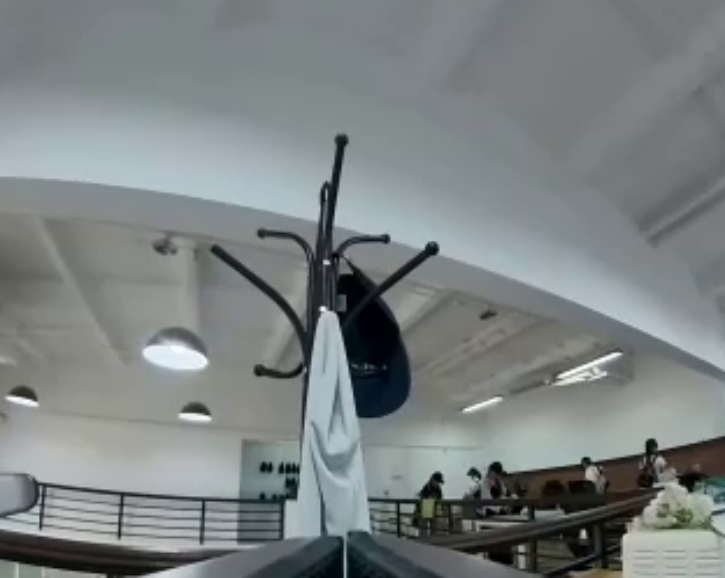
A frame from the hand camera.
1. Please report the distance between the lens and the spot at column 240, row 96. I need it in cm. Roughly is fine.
168 cm
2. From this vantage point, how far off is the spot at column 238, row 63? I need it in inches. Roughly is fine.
72 in
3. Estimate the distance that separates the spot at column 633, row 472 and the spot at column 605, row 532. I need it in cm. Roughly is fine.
475 cm
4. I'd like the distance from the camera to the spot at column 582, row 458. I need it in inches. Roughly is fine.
201 in
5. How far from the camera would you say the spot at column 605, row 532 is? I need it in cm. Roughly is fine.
129 cm
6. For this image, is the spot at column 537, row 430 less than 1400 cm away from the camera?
Yes
